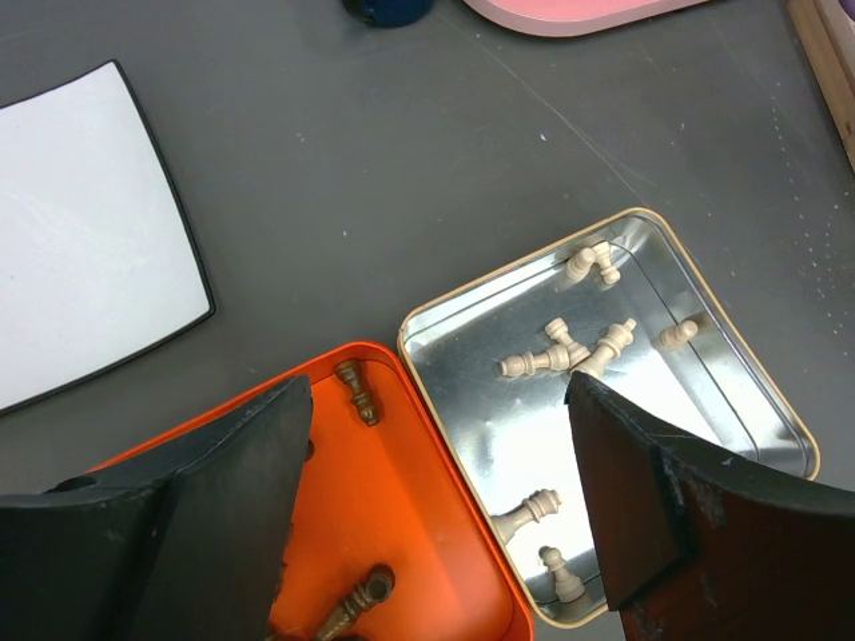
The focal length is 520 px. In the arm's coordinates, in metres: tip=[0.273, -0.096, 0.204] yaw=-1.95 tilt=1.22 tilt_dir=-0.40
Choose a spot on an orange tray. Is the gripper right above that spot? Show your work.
Orange tray: at (384, 497)
Going straight down, the gripper lands at: (426, 453)
Error right in the picture ≈ -0.025 m
Error up in the picture ≈ -0.025 m
Picture right, in the arm's axes = (cos(yaw), sin(yaw)) = (cos(-1.95), sin(-1.95)) = (-0.370, -0.929)
Picture up, in the arm's axes = (-sin(yaw), cos(yaw)) = (0.929, -0.370)
Move = error right · picture right + error up · picture up = -0.025 · (-0.370, -0.929) + (-0.025) · (0.929, -0.370) = (-0.014, 0.032) m
New position = tip + move = (0.273, -0.096) + (-0.014, 0.032) = (0.259, -0.064) m
Distance to move = √((-0.014)² + 0.032²) = 0.035 m
Lined up (within 0.02 m)? 0.035 ≥ 0.02, so no
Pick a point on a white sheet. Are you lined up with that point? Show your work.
White sheet: at (99, 270)
Going straight down, the gripper lands at: (426, 453)
Error right in the picture ≈ -0.211 m
Error up in the picture ≈ 0.112 m
Picture right, in the arm's axes = (cos(yaw), sin(yaw)) = (cos(-1.95), sin(-1.95)) = (-0.370, -0.929)
Picture up, in the arm's axes = (-sin(yaw), cos(yaw)) = (0.929, -0.370)
Move = error right · picture right + error up · picture up = -0.211 · (-0.370, -0.929) + 0.112 · (0.929, -0.370) = (0.182, 0.155) m
New position = tip + move = (0.273, -0.096) + (0.182, 0.155) = (0.455, 0.059) m
Distance to move = √(0.182² + 0.155²) = 0.239 m
Lined up (within 0.02 m)? 0.239 ≥ 0.02, so no
